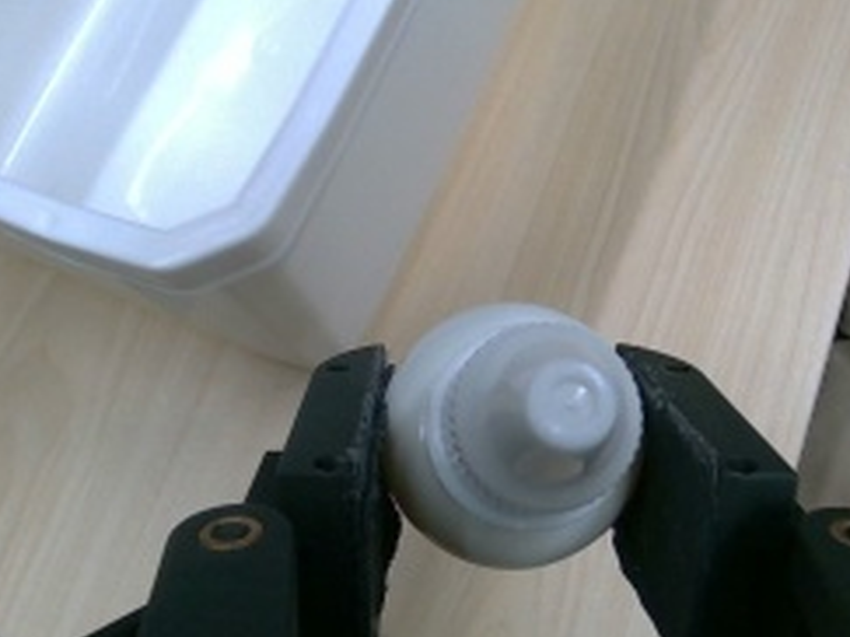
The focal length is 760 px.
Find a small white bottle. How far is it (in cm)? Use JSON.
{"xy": [512, 400], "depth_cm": 7.8}
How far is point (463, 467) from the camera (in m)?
0.084
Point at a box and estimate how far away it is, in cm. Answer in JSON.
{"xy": [183, 103], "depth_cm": 28.5}
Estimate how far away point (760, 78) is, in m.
0.273
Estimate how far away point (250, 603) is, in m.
0.060
